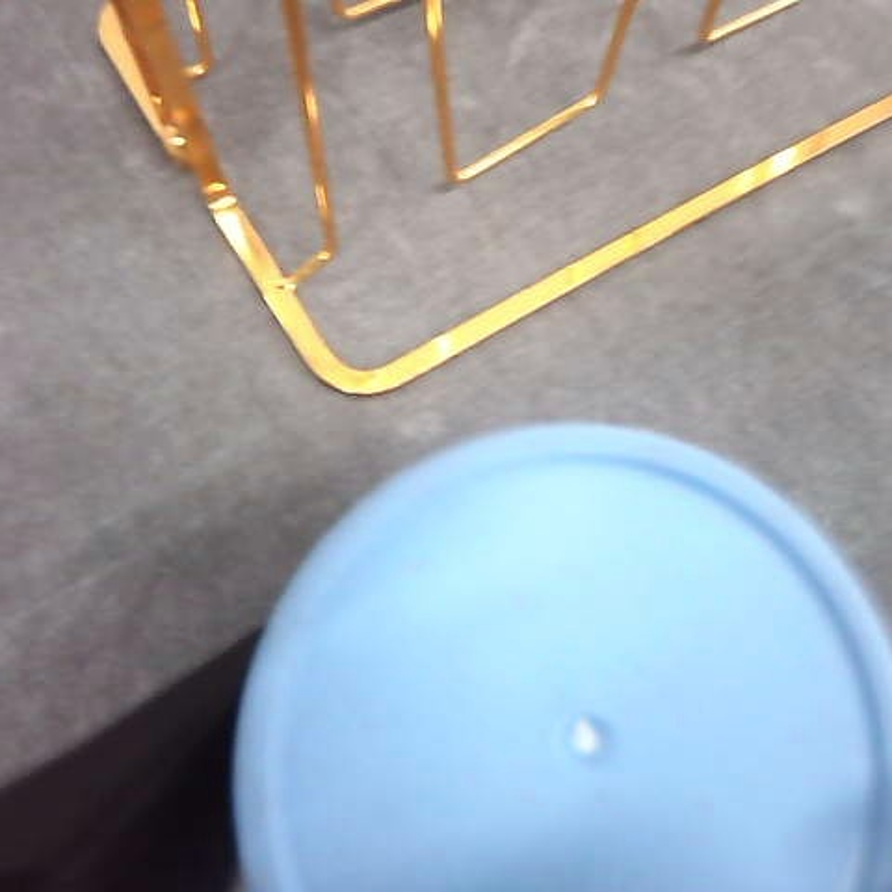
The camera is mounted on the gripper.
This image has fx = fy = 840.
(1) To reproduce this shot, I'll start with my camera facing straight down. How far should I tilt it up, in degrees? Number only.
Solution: 19
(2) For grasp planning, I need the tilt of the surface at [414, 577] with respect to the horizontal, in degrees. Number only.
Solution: 7
